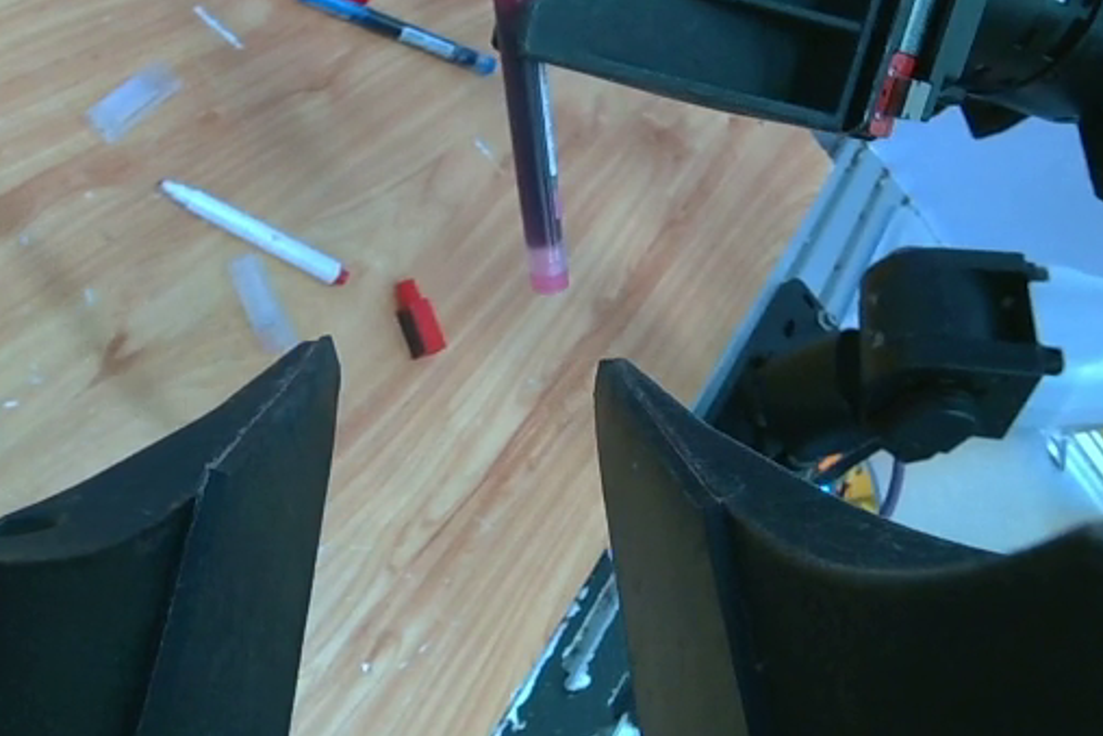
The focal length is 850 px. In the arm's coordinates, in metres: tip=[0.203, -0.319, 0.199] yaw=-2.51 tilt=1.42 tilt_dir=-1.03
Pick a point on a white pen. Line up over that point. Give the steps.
White pen: pixel (196, 200)
Where the gripper would land: (168, 538)
Gap right in the picture ≈ -0.016 m, after correcting for the viewing angle (in raw pixels, the point is right of the landing spot)
Gap up in the picture ≈ 0.125 m
Picture right, in the arm's axes = (cos(yaw), sin(yaw)) = (cos(-2.51), sin(-2.51)) = (-0.807, -0.590)
Picture up, in the arm's axes = (-sin(yaw), cos(yaw)) = (0.590, -0.807)
Move = gap right × picture right + gap up × picture up = -0.016 × (-0.807, -0.590) + 0.125 × (0.590, -0.807) = (0.087, -0.091) m
New position = tip + move = (0.203, -0.319) + (0.087, -0.091) = (0.290, -0.410) m
Length of the move = √(0.087² + (-0.091)²) = 0.126 m
Lined up to begin with (within 0.02 m)? 0.126 ≥ 0.02, so no
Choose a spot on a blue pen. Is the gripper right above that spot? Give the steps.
Blue pen: pixel (346, 9)
Where the gripper would land: (168, 538)
Gap right in the picture ≈ 0.032 m
Gap up in the picture ≈ 0.253 m
Picture right, in the arm's axes = (cos(yaw), sin(yaw)) = (cos(-2.51), sin(-2.51)) = (-0.807, -0.590)
Picture up, in the arm's axes = (-sin(yaw), cos(yaw)) = (0.590, -0.807)
Move = gap right × picture right + gap up × picture up = 0.032 × (-0.807, -0.590) + 0.253 × (0.590, -0.807) = (0.123, -0.223) m
New position = tip + move = (0.203, -0.319) + (0.123, -0.223) = (0.326, -0.542) m
Length of the move = √(0.123² + (-0.223)²) = 0.255 m
Lined up (within 0.02 m)? 0.255 ≥ 0.02, so no
